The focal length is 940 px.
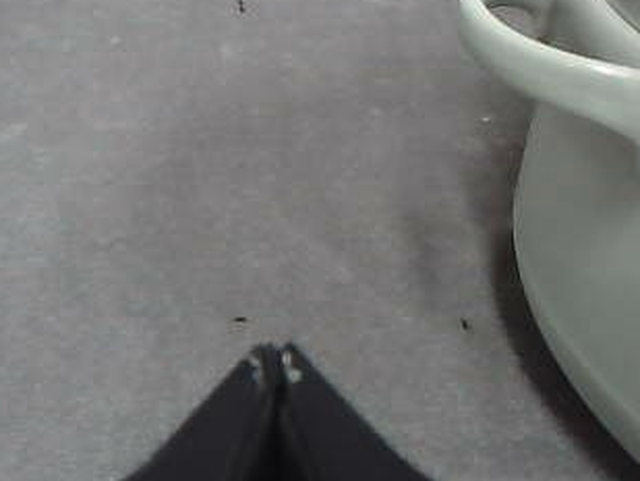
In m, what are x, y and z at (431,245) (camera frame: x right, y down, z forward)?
(0.040, 0.002, 0.343)

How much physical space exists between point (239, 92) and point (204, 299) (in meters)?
0.143

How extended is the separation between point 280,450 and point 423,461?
0.161 m

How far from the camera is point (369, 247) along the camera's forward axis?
1.117 feet

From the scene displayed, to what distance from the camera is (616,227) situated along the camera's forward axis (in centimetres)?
22.3

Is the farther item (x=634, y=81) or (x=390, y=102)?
(x=390, y=102)

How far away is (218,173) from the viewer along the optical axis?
376 millimetres

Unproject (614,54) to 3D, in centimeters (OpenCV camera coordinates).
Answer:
(6.4, -4.0, 20.6)

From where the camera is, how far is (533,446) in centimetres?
27.2

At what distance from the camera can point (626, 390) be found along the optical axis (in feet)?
0.774

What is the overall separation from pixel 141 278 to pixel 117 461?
7.8cm

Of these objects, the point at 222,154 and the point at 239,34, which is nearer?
the point at 222,154

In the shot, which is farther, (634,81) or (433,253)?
(433,253)

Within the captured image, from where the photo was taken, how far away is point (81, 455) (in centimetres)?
26.3

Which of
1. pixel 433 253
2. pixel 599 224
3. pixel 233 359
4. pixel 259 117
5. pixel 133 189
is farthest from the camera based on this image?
pixel 259 117

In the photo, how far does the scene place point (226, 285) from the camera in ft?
1.056

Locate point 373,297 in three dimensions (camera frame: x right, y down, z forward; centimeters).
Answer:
(1.8, 1.9, 31.9)

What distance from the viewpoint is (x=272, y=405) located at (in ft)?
0.369

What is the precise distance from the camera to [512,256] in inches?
13.30

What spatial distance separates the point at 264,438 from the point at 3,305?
0.729ft

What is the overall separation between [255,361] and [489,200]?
25.3cm

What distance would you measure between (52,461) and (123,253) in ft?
0.298

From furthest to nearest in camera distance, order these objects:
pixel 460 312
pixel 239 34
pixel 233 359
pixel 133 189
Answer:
pixel 239 34, pixel 133 189, pixel 460 312, pixel 233 359
